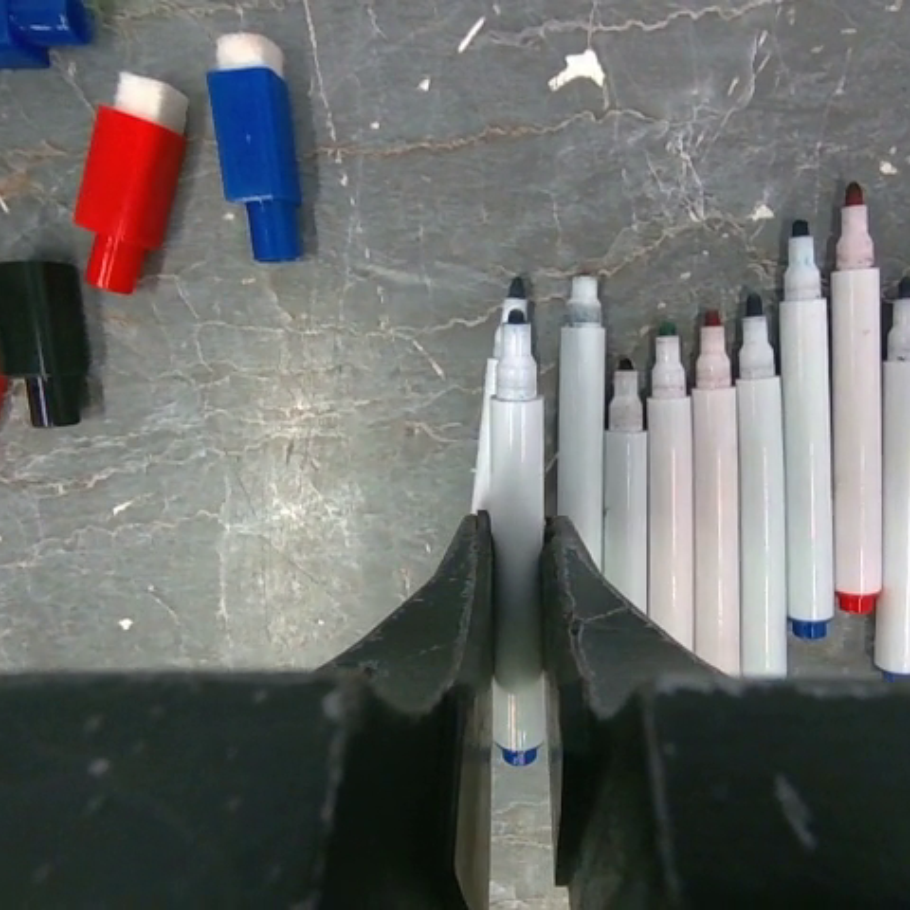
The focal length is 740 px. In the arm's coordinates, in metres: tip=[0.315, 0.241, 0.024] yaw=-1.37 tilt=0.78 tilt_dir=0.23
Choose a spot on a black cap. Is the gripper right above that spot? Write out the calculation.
Black cap: at (35, 311)
Where the gripper would land: (521, 540)
Gap right in the image: about -0.095 m
Gap up in the image: about 0.046 m
Image right, in the arm's axes = (cos(yaw), sin(yaw)) = (cos(-1.37), sin(-1.37)) = (0.199, -0.980)
Image up, in the arm's axes = (-sin(yaw), cos(yaw)) = (0.980, 0.199)
Move = gap right * image right + gap up * image up = -0.095 * (0.199, -0.980) + 0.046 * (0.980, 0.199) = (0.026, 0.102) m
Goal = tip + move = (0.315, 0.241) + (0.026, 0.102) = (0.341, 0.343) m
Length of the move = sqrt(0.026^2 + 0.102^2) = 0.105 m
Lined up (within 0.02 m)? 0.105 >= 0.02, so no
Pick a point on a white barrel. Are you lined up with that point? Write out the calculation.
White barrel: at (713, 406)
Where the gripper would land: (521, 540)
Gap right in the image: about 0.039 m
Gap up in the image: about 0.027 m
Image right, in the arm's axes = (cos(yaw), sin(yaw)) = (cos(-1.37), sin(-1.37)) = (0.199, -0.980)
Image up, in the arm's axes = (-sin(yaw), cos(yaw)) = (0.980, 0.199)
Move = gap right * image right + gap up * image up = 0.039 * (0.199, -0.980) + 0.027 * (0.980, 0.199) = (0.034, -0.033) m
Goal = tip + move = (0.315, 0.241) + (0.034, -0.033) = (0.349, 0.208) m
Length of the move = sqrt(0.034^2 + (-0.033)^2) = 0.047 m
Lined up (within 0.02 m)? 0.047 >= 0.02, so no
